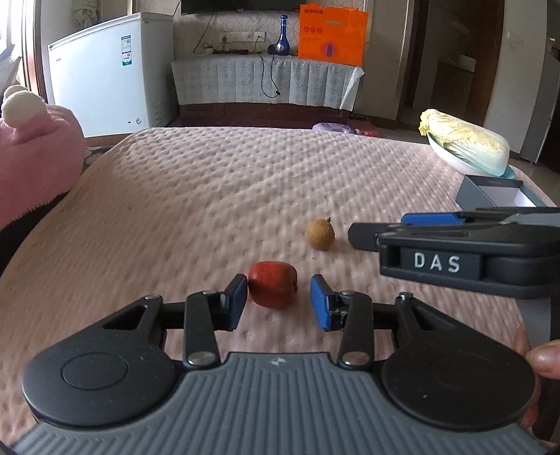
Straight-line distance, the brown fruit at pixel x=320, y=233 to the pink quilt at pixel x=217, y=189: 5.3 inches.
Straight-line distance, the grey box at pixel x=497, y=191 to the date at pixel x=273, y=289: 15.0 inches.
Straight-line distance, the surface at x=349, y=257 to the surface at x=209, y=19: 82.9 inches.
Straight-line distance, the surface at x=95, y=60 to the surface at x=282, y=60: 47.8 inches.
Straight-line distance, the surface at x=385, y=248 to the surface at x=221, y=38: 83.4 inches.
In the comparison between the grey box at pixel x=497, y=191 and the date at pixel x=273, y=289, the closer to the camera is the date.
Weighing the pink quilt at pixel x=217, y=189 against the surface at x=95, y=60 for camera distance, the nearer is the pink quilt at pixel x=217, y=189.
